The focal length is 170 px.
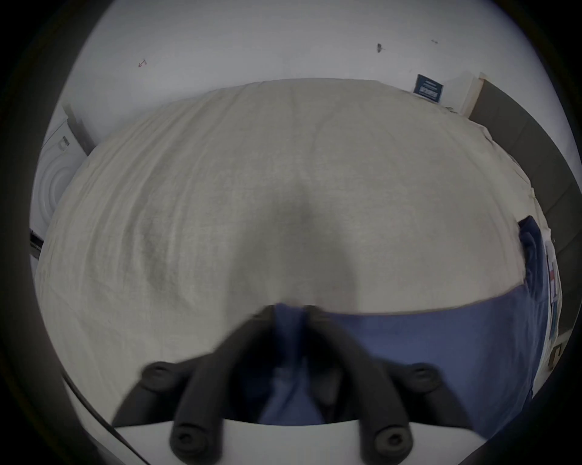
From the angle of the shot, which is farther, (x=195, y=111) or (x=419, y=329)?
(x=195, y=111)

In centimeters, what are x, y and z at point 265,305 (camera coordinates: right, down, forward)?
(-1.8, 5.0, 11.2)

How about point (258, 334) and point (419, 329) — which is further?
point (419, 329)

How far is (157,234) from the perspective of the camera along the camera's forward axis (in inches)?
5.49

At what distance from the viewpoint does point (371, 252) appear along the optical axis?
0.419ft

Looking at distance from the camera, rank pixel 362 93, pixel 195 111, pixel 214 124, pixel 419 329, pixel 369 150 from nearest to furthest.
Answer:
1. pixel 419 329
2. pixel 369 150
3. pixel 214 124
4. pixel 195 111
5. pixel 362 93

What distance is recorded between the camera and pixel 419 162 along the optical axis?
0.18 meters

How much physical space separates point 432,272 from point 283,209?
147mm

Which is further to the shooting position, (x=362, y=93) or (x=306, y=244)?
(x=362, y=93)

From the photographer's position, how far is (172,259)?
0.13m

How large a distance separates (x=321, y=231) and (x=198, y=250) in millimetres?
104

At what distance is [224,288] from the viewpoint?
11.7 centimetres

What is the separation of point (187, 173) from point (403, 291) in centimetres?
25.8

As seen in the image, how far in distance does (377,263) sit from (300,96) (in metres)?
0.38

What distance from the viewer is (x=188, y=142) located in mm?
222

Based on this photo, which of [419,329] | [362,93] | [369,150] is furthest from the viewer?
[362,93]

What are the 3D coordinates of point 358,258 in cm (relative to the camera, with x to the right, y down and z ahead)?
(5.2, 2.0, 12.6)

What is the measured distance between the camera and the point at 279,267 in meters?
0.12

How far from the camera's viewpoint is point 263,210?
14.8 cm

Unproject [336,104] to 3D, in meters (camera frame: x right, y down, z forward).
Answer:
(0.092, -0.261, 0.277)

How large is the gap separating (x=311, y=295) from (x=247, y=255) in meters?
0.06

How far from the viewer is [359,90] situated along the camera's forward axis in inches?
14.00

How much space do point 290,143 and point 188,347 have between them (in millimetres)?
236
